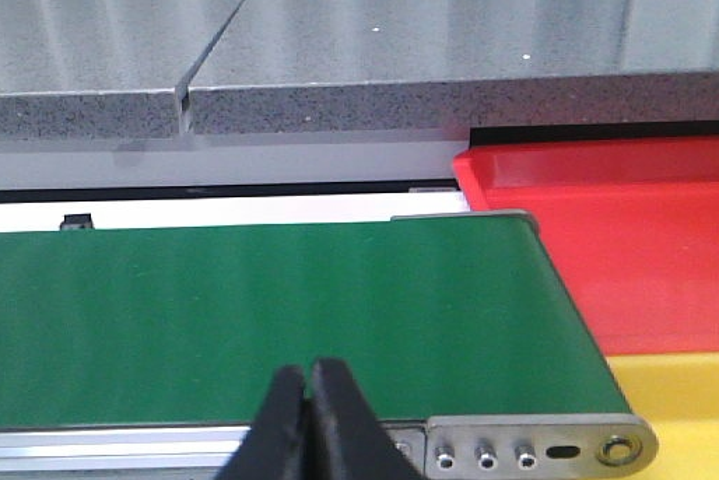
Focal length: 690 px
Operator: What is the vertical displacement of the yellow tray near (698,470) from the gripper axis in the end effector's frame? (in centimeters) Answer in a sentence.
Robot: You need 13.7 cm down.
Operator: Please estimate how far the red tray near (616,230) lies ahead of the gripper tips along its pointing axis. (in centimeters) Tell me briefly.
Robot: Something like 36.6 cm.
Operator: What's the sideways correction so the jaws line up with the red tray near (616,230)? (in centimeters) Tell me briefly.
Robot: 21.7 cm right, approximately.
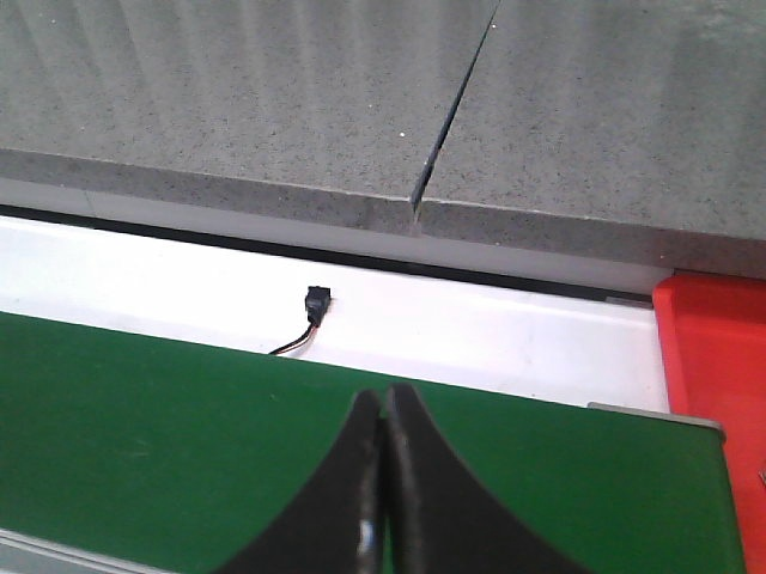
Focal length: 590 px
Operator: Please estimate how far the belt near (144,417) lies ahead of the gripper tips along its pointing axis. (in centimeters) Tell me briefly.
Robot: Something like 22.0 cm.
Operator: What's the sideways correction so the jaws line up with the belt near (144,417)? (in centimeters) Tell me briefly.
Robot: 15.3 cm left, approximately.
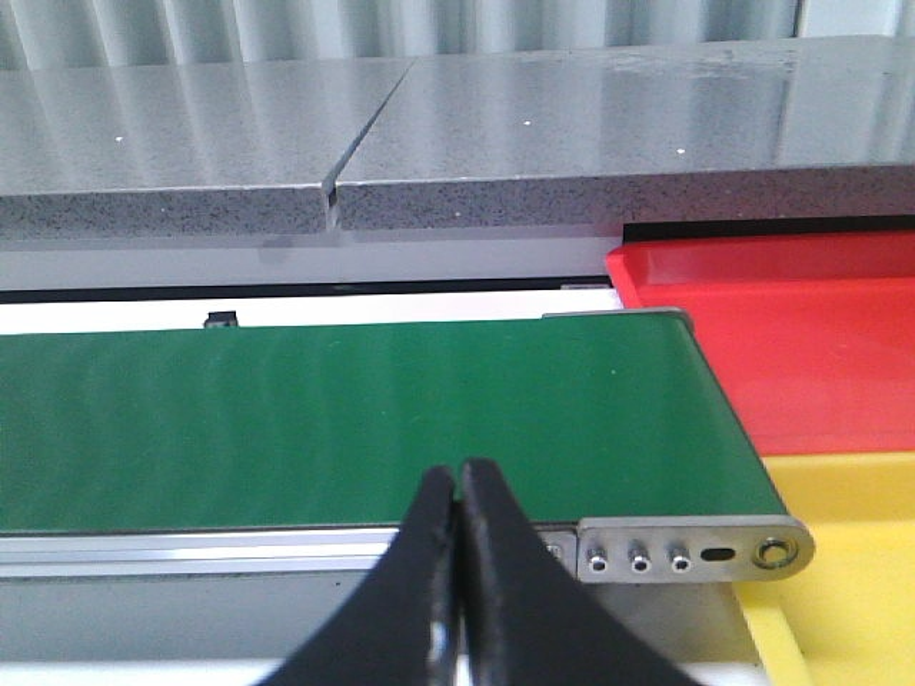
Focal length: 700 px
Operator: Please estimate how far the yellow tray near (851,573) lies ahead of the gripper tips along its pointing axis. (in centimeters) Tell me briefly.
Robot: Something like 15.4 cm.
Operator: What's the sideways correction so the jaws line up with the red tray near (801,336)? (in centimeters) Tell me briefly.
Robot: 23.1 cm right, approximately.
